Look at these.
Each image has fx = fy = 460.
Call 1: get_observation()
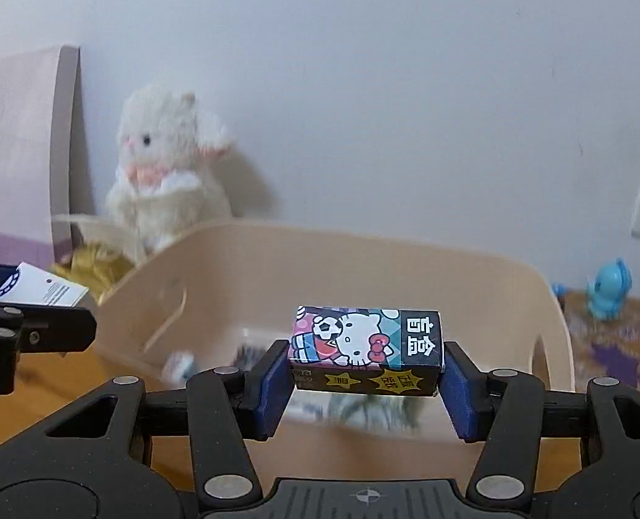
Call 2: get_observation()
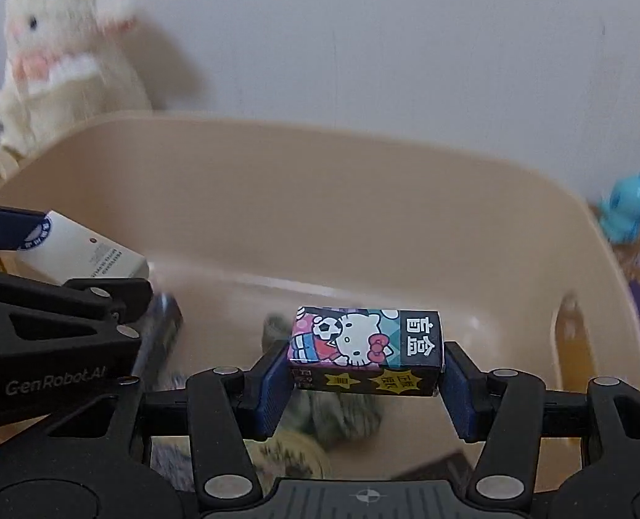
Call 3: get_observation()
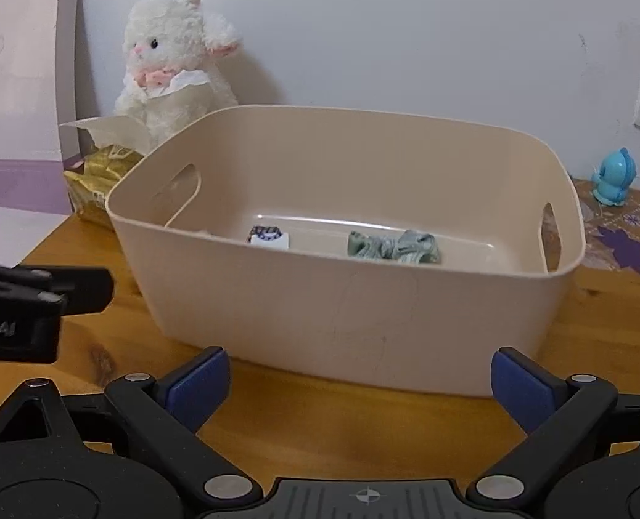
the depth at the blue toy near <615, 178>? ~0.443 metres
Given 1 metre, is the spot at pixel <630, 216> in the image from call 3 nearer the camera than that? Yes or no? yes
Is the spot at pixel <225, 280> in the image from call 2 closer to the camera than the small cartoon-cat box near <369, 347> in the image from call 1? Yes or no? no
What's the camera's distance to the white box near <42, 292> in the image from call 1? ~0.183 metres
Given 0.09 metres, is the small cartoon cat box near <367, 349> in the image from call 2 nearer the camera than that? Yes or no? no
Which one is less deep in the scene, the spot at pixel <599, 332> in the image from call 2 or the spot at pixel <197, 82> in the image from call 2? the spot at pixel <599, 332> in the image from call 2
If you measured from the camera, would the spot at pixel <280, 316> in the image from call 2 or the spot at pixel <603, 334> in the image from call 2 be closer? the spot at pixel <603, 334> in the image from call 2
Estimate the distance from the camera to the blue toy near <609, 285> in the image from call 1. ~0.445 metres
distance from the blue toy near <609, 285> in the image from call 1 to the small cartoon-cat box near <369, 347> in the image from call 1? ~0.442 metres
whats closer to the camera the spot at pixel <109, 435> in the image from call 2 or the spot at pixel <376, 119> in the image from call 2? the spot at pixel <109, 435> in the image from call 2
